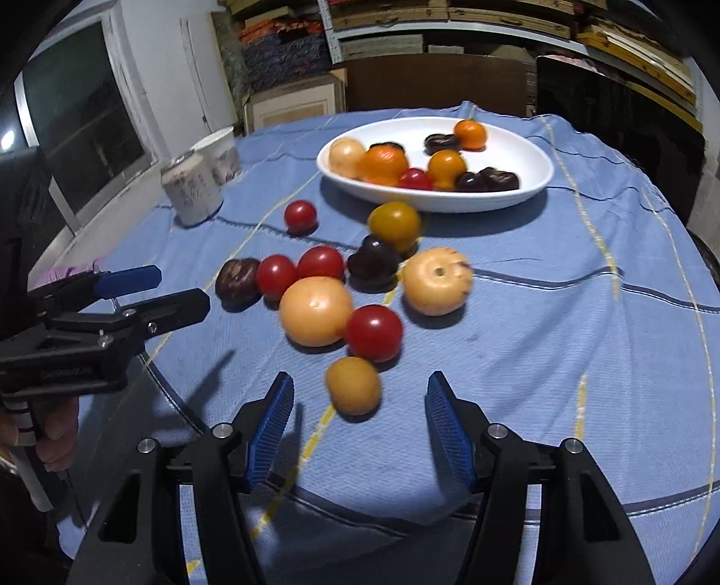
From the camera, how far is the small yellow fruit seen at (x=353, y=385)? 11.8 cm.
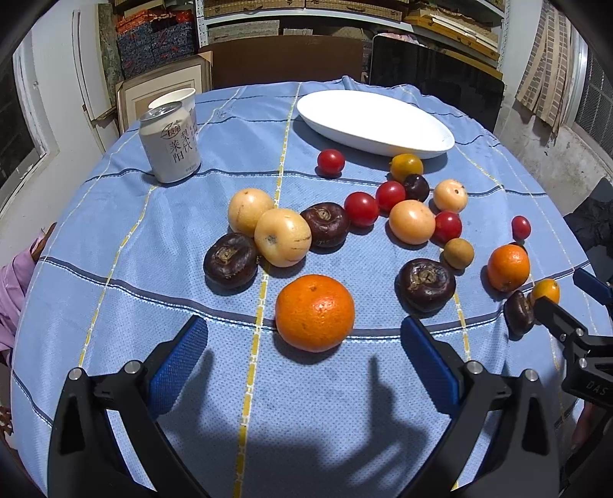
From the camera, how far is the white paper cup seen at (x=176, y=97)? 25.6 cm.
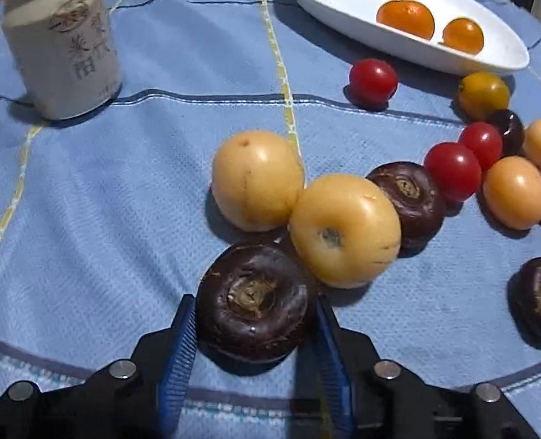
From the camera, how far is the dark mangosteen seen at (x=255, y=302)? 10.9 cm.
